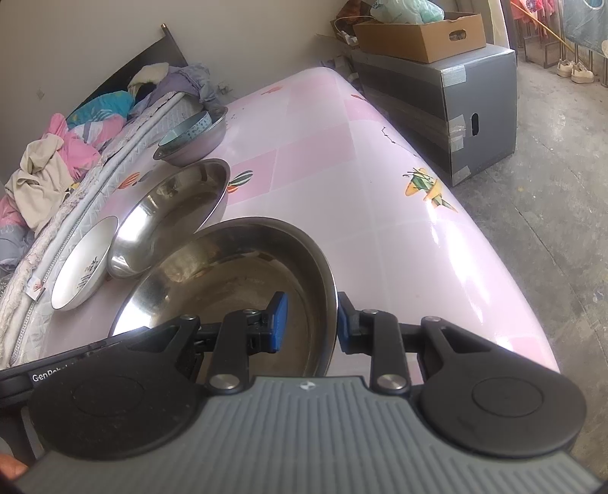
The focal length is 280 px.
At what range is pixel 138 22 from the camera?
4.453 feet

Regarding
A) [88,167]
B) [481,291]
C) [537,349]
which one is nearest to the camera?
[537,349]

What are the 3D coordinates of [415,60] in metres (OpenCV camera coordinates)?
(0.316, -0.500, 0.680)

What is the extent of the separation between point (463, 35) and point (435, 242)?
816 millimetres

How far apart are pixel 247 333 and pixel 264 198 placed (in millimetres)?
233

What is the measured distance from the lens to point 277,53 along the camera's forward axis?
169.6 centimetres

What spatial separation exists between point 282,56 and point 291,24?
9.91 inches

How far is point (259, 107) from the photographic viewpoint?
1.818 feet

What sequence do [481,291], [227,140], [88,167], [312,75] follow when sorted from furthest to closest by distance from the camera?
[88,167], [312,75], [227,140], [481,291]

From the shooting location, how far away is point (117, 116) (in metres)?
1.325

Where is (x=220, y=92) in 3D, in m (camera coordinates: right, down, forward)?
(-0.638, -1.021, 1.839)

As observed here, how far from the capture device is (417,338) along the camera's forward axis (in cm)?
8.5

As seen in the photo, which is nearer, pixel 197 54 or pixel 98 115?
pixel 98 115

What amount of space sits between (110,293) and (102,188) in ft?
2.469

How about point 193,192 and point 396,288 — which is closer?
point 396,288

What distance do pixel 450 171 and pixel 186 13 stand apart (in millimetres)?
1943

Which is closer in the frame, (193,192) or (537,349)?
(537,349)

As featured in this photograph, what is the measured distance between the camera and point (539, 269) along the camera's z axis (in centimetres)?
55.4

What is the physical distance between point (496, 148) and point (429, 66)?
16.01 inches

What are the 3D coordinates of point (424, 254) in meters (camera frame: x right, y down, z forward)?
(0.080, 0.016, 0.183)

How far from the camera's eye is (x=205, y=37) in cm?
155.8

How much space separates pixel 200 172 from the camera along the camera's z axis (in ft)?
1.201

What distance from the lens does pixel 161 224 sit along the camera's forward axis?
35.7 cm
